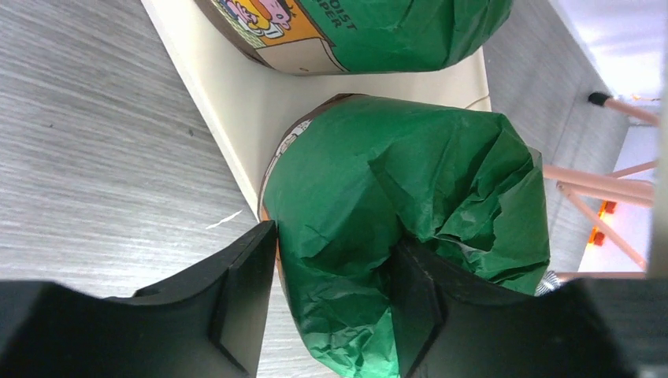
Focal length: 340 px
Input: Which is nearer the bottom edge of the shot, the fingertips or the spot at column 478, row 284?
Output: The spot at column 478, row 284 is nearer the bottom of the shot than the fingertips.
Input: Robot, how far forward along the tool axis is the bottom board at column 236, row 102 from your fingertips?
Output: 0.080 m ahead.
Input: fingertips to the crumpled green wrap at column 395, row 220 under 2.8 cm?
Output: no
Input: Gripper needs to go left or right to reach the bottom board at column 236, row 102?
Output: Looks like left.
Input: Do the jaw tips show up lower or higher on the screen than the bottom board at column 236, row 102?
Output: In the picture, the jaw tips appear lower than the bottom board at column 236, row 102.
